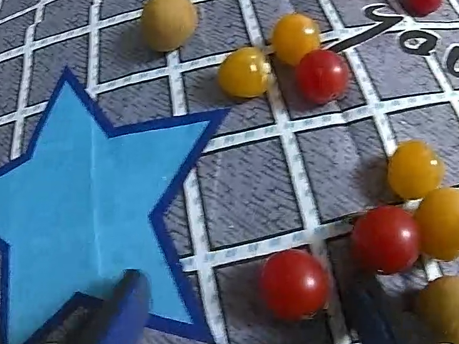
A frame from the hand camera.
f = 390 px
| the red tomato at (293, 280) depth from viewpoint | 10.9 cm. |
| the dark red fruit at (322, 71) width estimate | 2.1 cm. |
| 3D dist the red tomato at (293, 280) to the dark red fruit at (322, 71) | 7.9 cm. |
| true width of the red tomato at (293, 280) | 2.0 cm. |
